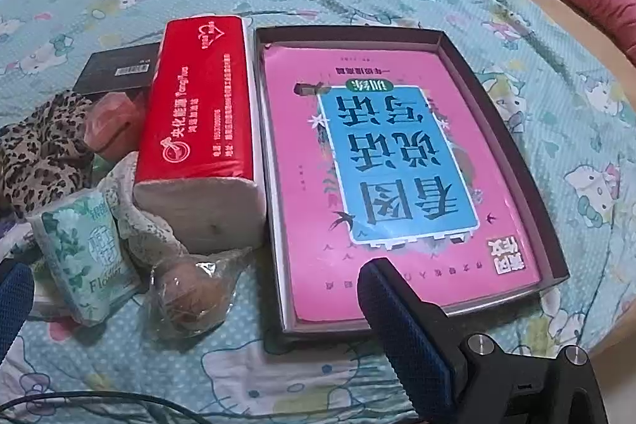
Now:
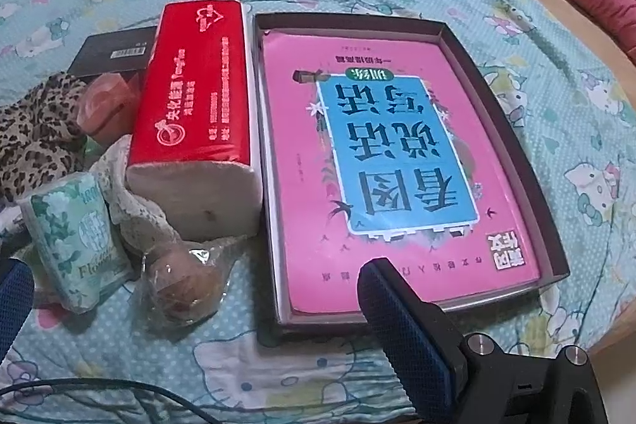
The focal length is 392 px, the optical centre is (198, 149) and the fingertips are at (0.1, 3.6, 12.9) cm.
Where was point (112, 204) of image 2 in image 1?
[121, 220]
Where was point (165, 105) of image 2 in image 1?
[170, 122]
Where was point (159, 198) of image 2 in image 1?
[166, 213]
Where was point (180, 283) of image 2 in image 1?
[187, 295]
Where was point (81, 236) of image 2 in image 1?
[91, 251]
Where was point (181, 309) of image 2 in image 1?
[189, 320]
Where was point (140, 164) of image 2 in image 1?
[147, 181]
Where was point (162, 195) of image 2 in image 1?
[169, 210]
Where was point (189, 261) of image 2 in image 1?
[196, 273]
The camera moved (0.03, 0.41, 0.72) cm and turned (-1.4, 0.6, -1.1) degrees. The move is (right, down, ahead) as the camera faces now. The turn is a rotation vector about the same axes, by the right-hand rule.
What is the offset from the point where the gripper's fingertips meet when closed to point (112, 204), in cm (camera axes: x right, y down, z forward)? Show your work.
Match in image 1: (121, 220)
Lens distortion: small
Corrected for the turn = (121, 220) rotated by (1.4, -0.6, 1.1) degrees = (116, 209)
Disparity in y = 209 - 204 = 5 px, too small to triangulate
Estimated depth ≈ 22.9 cm
Right of the camera = (x - centre x) * depth / focal length = (112 - 198) * 22.9 / 392 = -5.0 cm
Down from the camera = (y - centre y) * depth / focal length = (204 - 149) * 22.9 / 392 = 3.2 cm
Offset = (right, down, depth) - fingertips = (-5.0, 3.2, 22.9) - (0.1, 3.6, 12.9) = (-5.1, -0.4, 10.0) cm
Would the fingertips close on that exact spot? no
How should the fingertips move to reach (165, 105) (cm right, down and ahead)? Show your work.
Match in image 1: (170, 122)
Lens distortion: small
Corrected for the turn = (170, 122) rotated by (1.4, -0.6, 1.1) degrees = (166, 112)
Disparity in y = 112 - 105 = 7 px, too small to triangulate
Estimated depth ≈ 23.9 cm
Right of the camera = (x - centre x) * depth / focal length = (165 - 198) * 23.9 / 392 = -2.0 cm
Down from the camera = (y - centre y) * depth / focal length = (105 - 149) * 23.9 / 392 = -2.7 cm
Offset = (right, down, depth) - fingertips = (-2.0, -2.7, 23.9) - (0.1, 3.6, 12.9) = (-2.1, -6.3, 11.0) cm
Would the fingertips close on that exact spot? no
